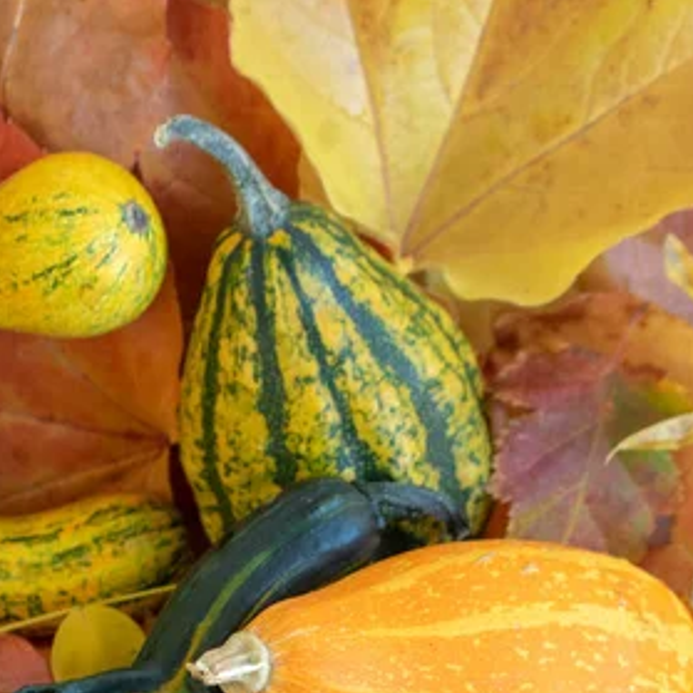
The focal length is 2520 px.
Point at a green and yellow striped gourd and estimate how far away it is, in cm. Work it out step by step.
Location: (316, 363)
Edges: (157, 135), (470, 527)
Size in the image = sqrt((470 - 157)**2 + (527 - 135)**2) = 502 px
Physical size ~ 12.9 cm
Depth = focal length * physical size / size in the image = 2520 * 12.9 / 502 = 64.8 cm
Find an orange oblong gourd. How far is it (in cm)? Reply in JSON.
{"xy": [485, 689], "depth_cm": 60.3}
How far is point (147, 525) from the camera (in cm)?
69.5
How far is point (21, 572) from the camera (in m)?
0.690
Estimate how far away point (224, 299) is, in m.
0.642
